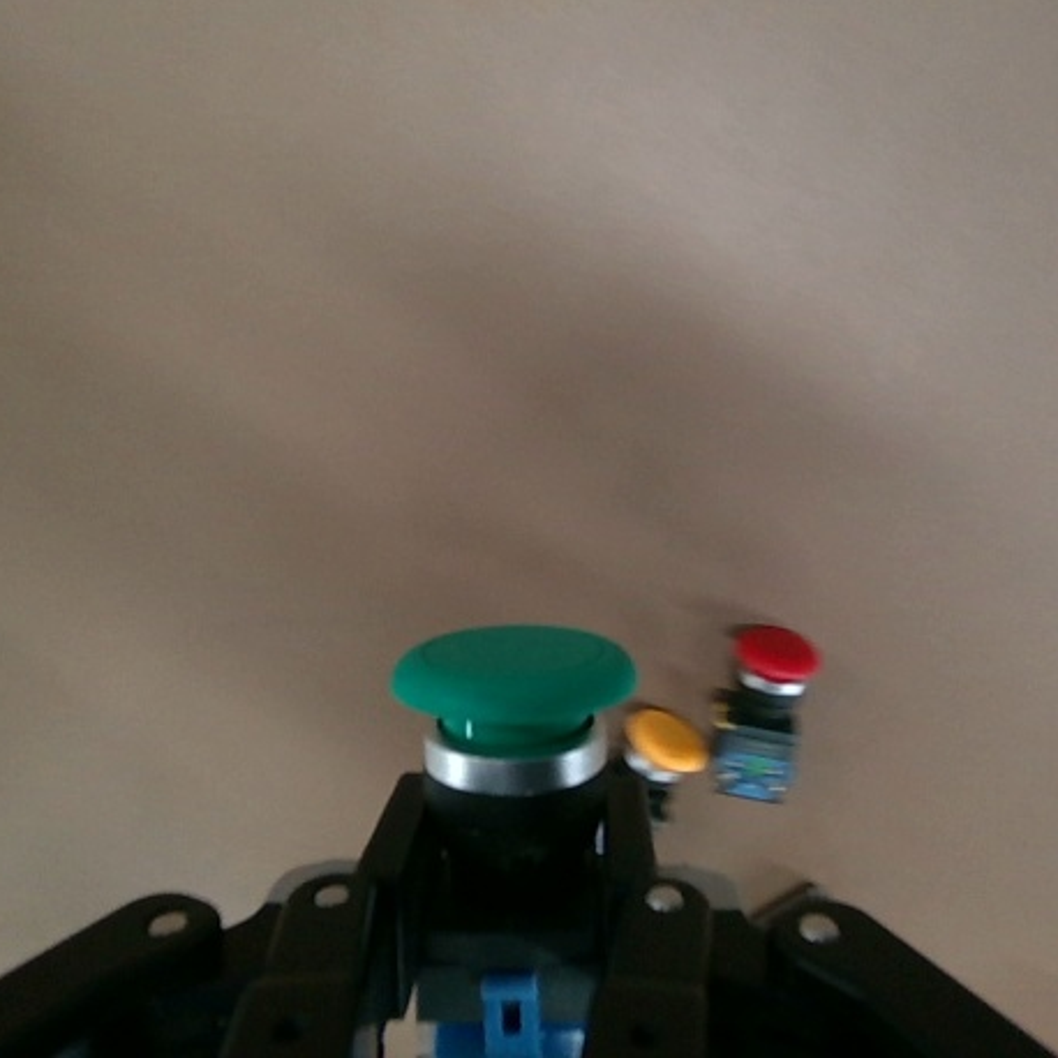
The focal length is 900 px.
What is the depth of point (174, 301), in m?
0.412
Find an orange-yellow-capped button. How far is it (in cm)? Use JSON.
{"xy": [659, 735], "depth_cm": 42.6}
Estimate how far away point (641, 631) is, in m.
0.437
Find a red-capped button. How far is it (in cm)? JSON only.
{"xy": [777, 654], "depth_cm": 40.7}
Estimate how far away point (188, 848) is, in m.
0.509
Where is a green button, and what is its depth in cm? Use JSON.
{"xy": [511, 689], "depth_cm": 14.1}
